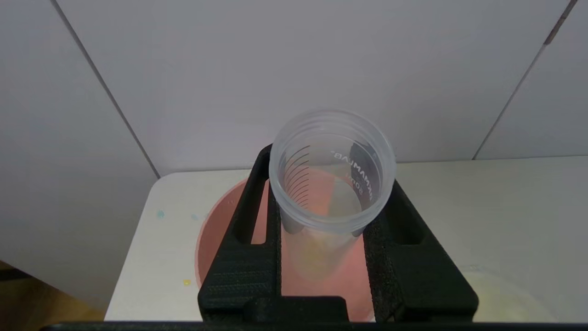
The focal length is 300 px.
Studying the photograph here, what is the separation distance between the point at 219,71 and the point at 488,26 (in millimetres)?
231

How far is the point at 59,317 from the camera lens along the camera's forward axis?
100.9cm

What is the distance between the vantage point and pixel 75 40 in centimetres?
24.1

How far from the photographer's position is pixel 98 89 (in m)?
0.279

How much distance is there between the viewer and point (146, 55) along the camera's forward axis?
255 mm

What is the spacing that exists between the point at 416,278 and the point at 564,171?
1.390 ft

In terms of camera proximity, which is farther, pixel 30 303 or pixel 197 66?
pixel 30 303

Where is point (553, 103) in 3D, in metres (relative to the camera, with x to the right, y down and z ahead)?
(0.276, -0.063, 0.308)

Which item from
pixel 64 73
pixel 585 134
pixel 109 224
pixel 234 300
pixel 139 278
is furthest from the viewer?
pixel 109 224

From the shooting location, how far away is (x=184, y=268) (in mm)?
305

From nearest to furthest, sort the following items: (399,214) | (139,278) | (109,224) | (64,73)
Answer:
(399,214)
(64,73)
(139,278)
(109,224)

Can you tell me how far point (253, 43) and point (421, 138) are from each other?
21.8cm

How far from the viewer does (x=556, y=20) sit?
0.787ft

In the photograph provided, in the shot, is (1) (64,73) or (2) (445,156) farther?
(2) (445,156)

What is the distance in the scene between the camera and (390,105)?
0.306m

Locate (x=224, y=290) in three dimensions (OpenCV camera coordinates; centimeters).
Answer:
(-1.5, 2.9, 6.7)

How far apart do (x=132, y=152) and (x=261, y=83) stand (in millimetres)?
184

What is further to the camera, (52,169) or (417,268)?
(52,169)

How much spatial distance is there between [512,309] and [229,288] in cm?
31.1

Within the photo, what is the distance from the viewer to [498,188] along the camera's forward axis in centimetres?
35.1

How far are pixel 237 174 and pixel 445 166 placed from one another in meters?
0.264

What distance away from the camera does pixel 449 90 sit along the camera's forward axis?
291 mm

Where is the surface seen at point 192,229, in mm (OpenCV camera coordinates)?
(-111, 75, 334)
